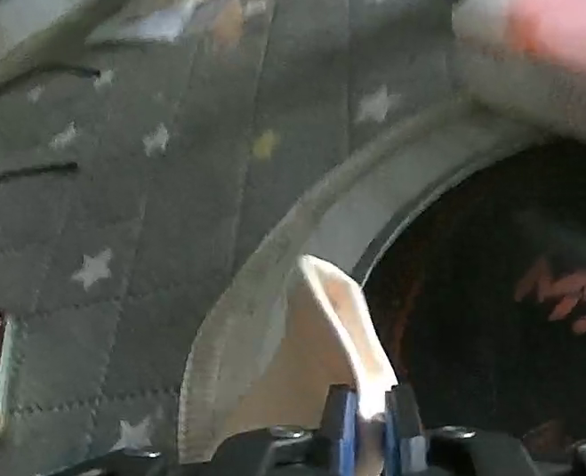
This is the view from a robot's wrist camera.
Can you tell how far the spot at pixel (24, 20) is from the camera? Roughly is fine. Reply in plain English.
The camera is 328 cm from the spot at pixel (24, 20).
farther from camera: the spot at pixel (51, 178) or the spot at pixel (46, 442)? Reply in plain English.
The spot at pixel (51, 178) is further away.
How much distance separates the camera from the spot at pixel (409, 56)? Roughly is fine. Reply in plain English.
Around 36 cm.
The spot at pixel (94, 60) vs the spot at pixel (111, 250): is the first one farther from the camera? Answer yes or no.
Yes
